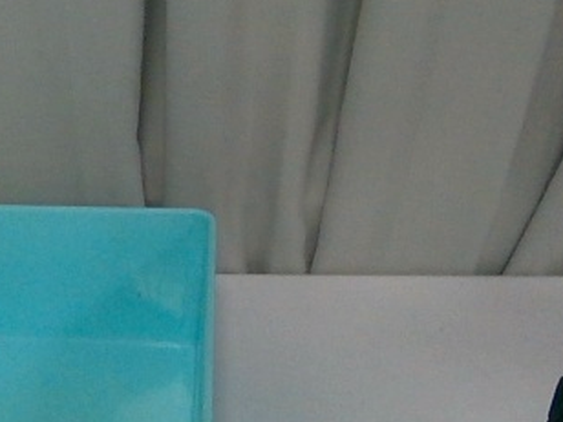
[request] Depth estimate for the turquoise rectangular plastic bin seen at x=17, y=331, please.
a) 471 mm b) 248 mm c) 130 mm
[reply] a
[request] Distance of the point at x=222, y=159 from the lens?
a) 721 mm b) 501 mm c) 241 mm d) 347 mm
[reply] b
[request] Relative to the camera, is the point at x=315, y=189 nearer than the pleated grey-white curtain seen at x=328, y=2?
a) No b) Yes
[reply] a
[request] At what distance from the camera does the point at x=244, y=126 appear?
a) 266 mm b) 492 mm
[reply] b
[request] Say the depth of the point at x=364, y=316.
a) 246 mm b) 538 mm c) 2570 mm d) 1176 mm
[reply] b
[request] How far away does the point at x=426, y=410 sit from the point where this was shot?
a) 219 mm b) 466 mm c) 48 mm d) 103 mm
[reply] b
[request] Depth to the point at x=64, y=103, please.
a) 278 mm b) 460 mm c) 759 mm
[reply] b
